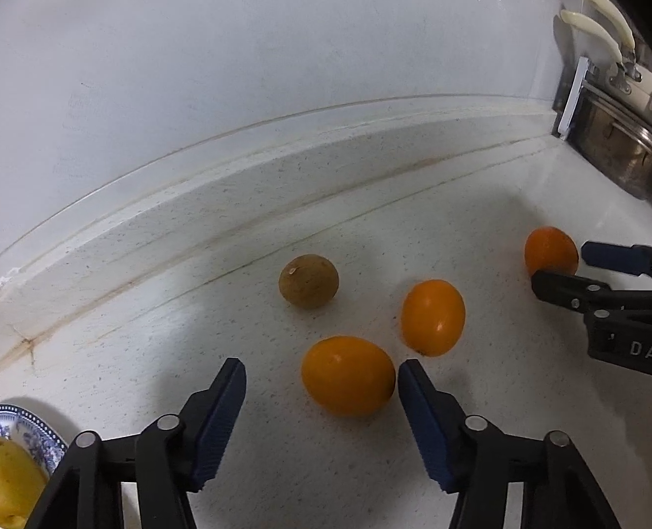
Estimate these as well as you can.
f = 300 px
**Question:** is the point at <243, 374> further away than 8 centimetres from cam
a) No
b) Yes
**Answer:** b

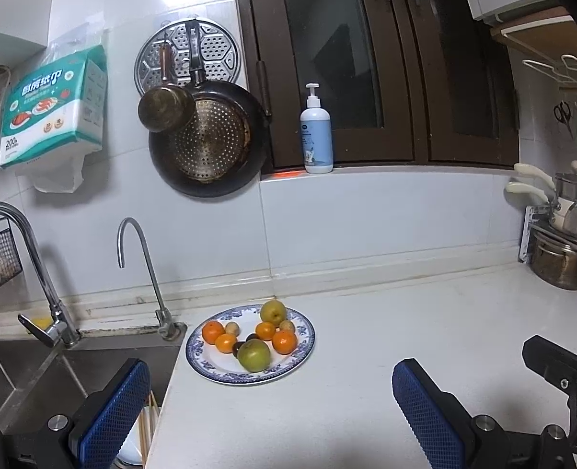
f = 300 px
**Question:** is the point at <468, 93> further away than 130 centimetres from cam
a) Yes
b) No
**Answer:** b

